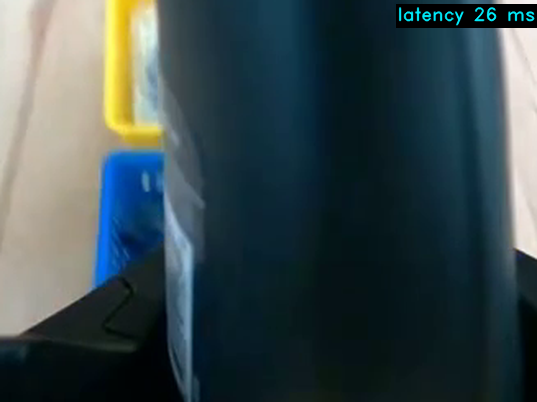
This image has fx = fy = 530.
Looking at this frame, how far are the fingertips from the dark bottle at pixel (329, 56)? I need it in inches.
Approx. 2.4 inches.
